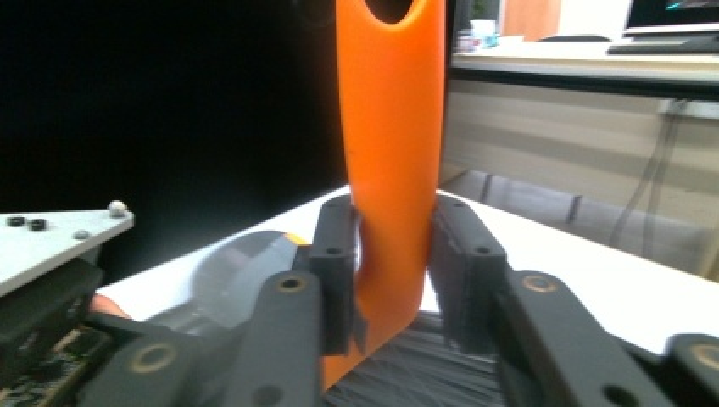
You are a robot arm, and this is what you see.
> Estimate the true distance between point (27, 307) and point (579, 267).
approx. 452mm
> Estimate depth: point (27, 307).
approx. 121mm
> Camera distance of point (402, 100)?
approx. 82mm
> Give me the range from the camera to point (460, 216).
approx. 93mm
> how far away is point (70, 350) from the camera in this shot
approx. 140mm
